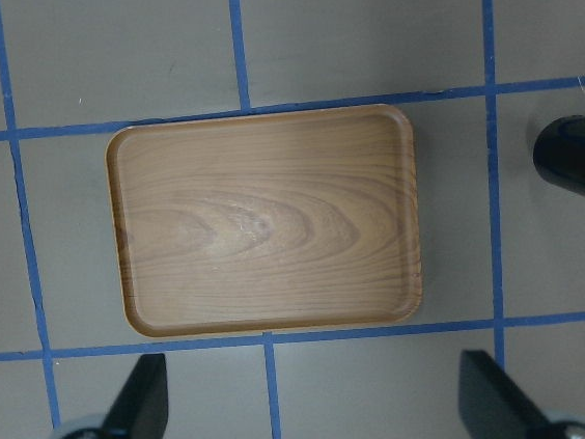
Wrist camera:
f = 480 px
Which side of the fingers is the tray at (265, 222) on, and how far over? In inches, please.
left: 0.9
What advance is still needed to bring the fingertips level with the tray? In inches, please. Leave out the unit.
13.3
